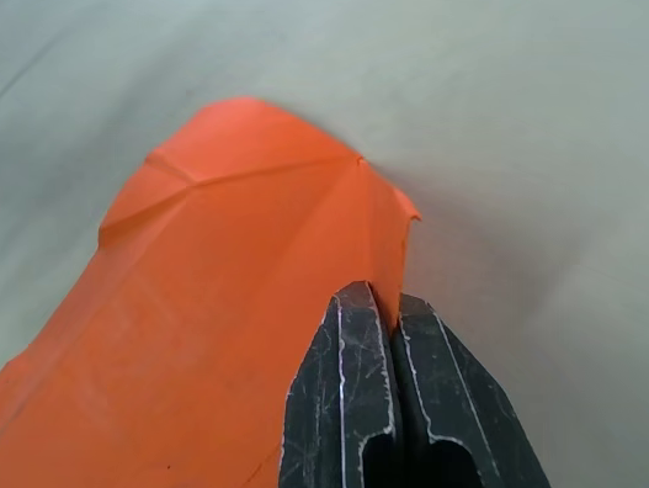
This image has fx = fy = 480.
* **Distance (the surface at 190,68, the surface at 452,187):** 14cm
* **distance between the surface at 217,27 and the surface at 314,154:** 11cm
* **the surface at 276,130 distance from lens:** 15cm
